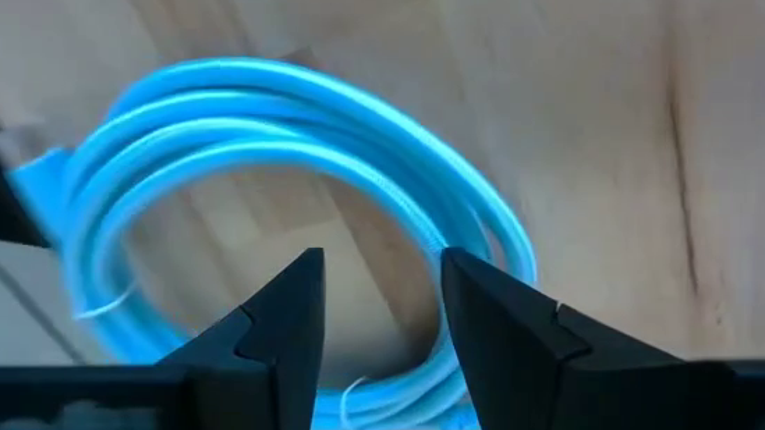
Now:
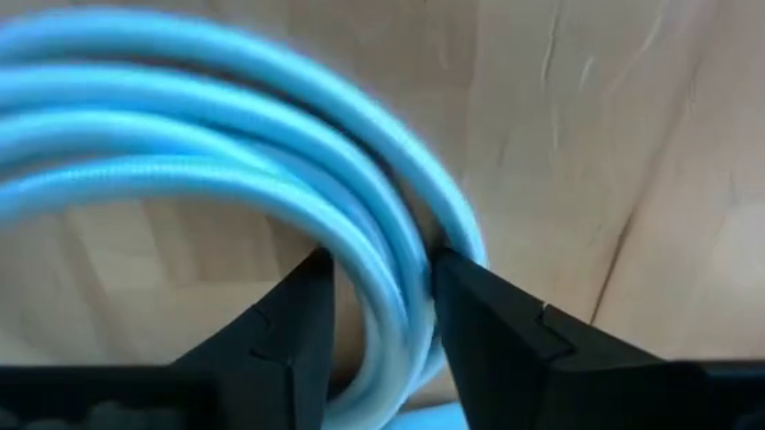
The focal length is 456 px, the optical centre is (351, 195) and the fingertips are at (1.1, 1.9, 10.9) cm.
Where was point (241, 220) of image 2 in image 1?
[300, 176]
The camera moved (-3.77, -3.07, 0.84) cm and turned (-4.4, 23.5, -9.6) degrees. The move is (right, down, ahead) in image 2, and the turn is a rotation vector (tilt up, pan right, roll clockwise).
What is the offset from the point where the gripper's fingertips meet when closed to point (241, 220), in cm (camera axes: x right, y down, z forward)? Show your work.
Match in image 1: (300, 176)
Lens distortion: small
Corrected for the turn = (300, 176) rotated by (4.4, -23.5, 9.6) degrees = (97, 108)
Parallax in x = 97 − 241 = -144 px
Pixels from centre = 97 − 351 = -254 px
Depth = (focal length × move right − pixels from centre × move ahead) ÷ parallax = (456 × (-3.77) − (-254) × 0.84) ÷ (-144) = (-1719.12 − (-213.36)) ÷ (-144) = -1505.76 ÷ (-144) = 10.5 cm
Right of the camera = (x − centre x) × depth ÷ focal length = (241 − 351) × 10.5 ÷ 456 = -2.5 cm
Down from the camera = (y − centre y) × depth ÷ focal length = (220 − 195) × 10.5 ÷ 456 = 0.6 cm
Offset = (right, down, depth) − fingertips = (-2.5, 0.6, 10.5) − (1.1, 1.9, 10.9) = (-3.6, -1.3, -0.4) cm
Between the fingers? maybe
